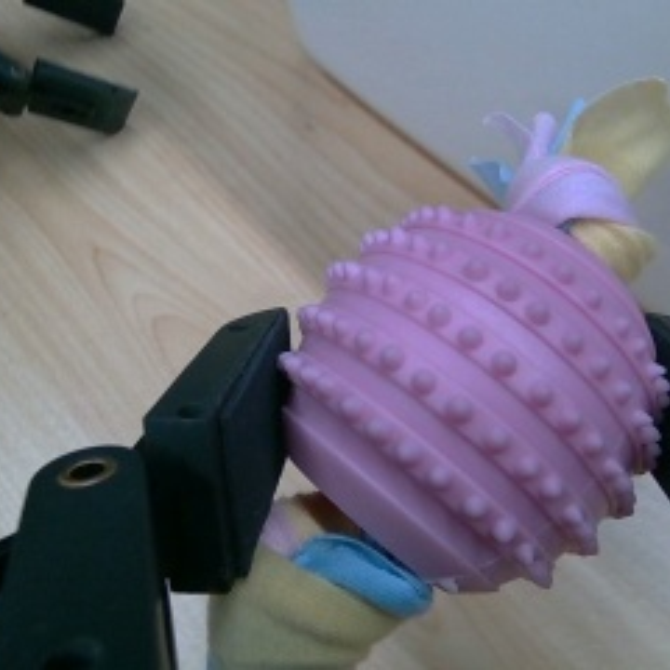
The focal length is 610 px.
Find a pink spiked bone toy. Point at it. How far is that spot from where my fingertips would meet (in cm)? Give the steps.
Where the fingertips would meet: at (462, 370), depth ~ 11.2 cm
Pink spiked bone toy: at (475, 372), depth ~ 7.5 cm
Forward = object depth - fingertip depth = 7.5 - 11.2 = -3.7 cm
Right of the fingertips ~ -0.1 cm
Down from the fingertips ~ -0.2 cm
Straight-line distance = sqrt(forward**2 + right**2 + down**2) = sqrt((-3.7)**2 + (-0.1)**2 + (-0.2)**2) = 3.7 cm
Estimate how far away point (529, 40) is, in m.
0.168
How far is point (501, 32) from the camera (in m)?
0.173
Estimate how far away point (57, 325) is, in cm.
23.9
